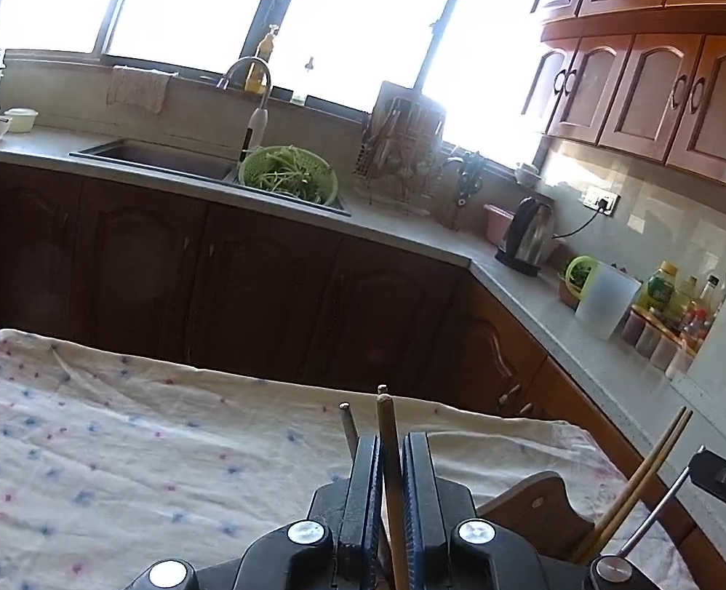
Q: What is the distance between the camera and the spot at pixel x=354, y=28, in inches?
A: 63.0 in
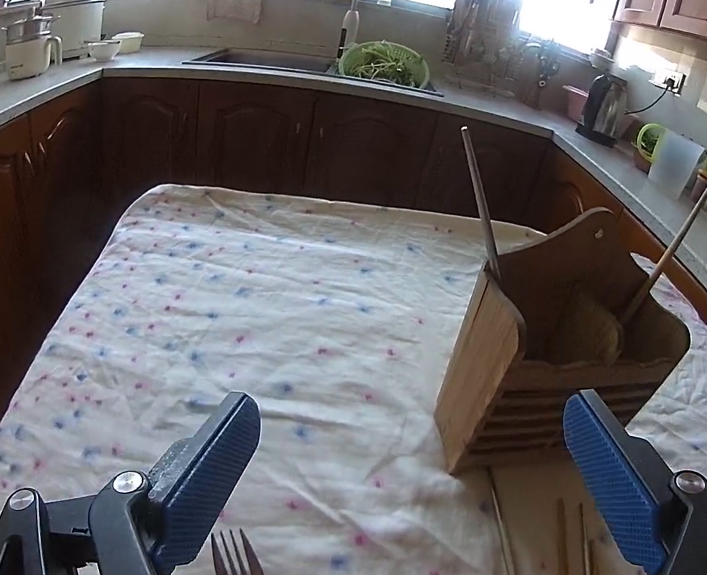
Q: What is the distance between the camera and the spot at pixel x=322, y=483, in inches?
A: 10.3 in
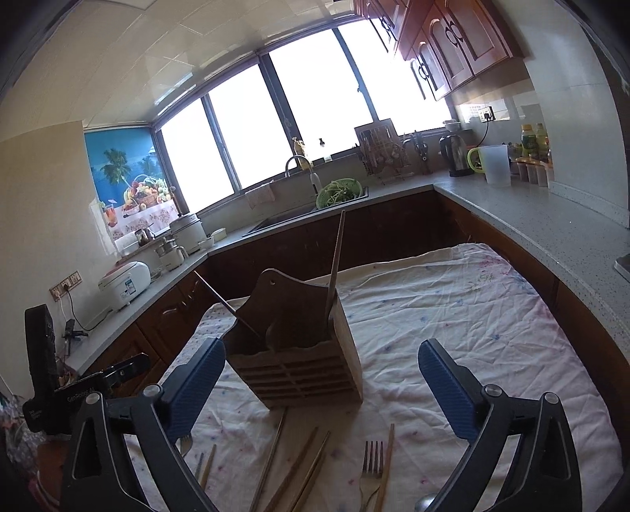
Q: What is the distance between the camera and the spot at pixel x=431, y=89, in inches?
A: 42.6 in
